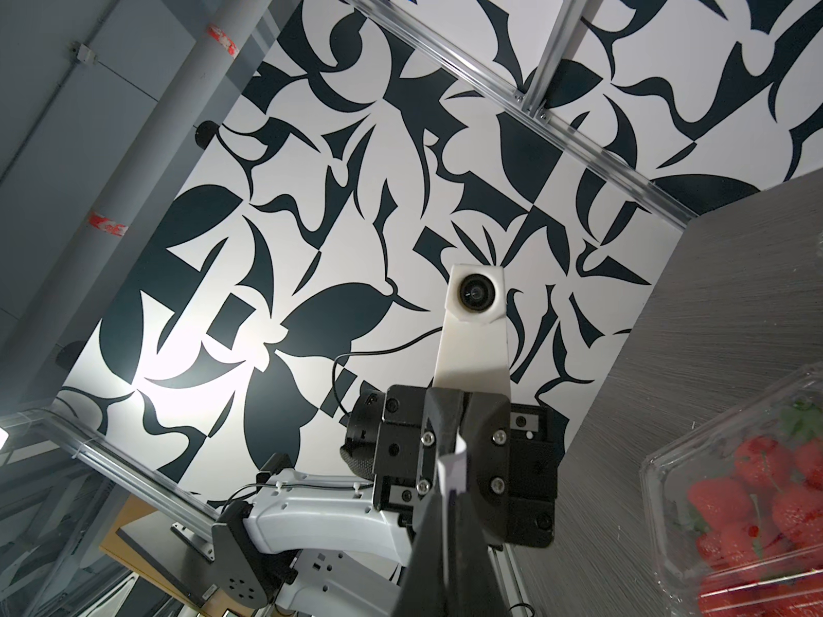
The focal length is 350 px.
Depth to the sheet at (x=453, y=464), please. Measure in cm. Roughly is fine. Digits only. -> 10
